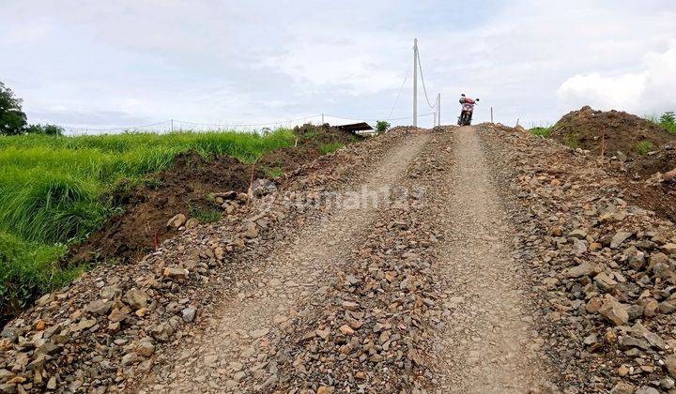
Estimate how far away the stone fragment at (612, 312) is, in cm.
390.0
